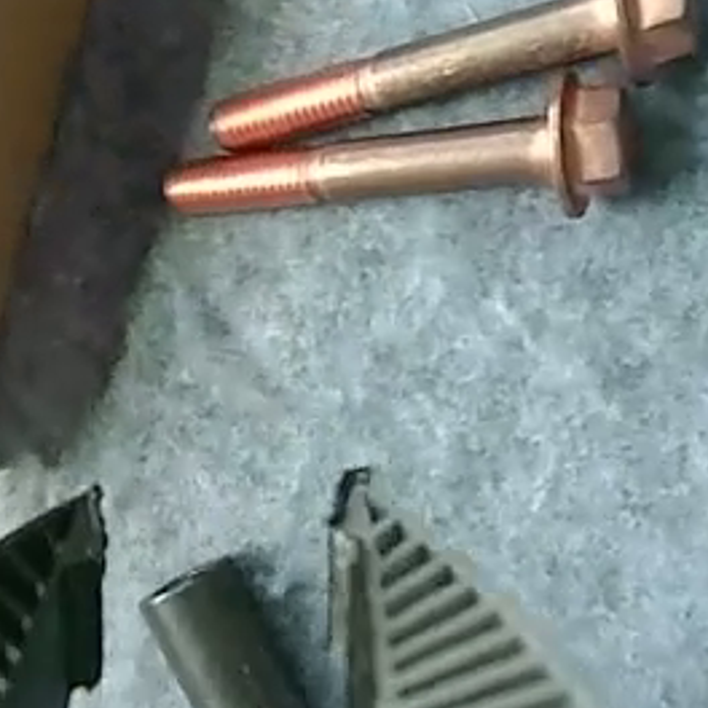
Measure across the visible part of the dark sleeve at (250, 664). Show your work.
True size ≈ 1.8 cm
Opposite edges: (186, 696), (285, 647)
Apparent size = √((285 − 186)² + (696 − 647)²) = 110 px
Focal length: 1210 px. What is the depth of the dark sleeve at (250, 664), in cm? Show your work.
Depth = focal length × true size / apparent size = 1210 × 1.8 / 110 = 19.8 cm
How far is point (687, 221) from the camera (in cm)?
17.6
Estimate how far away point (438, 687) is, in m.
0.099
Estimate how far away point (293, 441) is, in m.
0.206
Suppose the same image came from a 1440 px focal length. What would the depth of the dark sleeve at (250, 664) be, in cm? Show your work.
Depth = focal length × true size / apparent size = 1440 × 1.8 / 110 = 23.6 cm
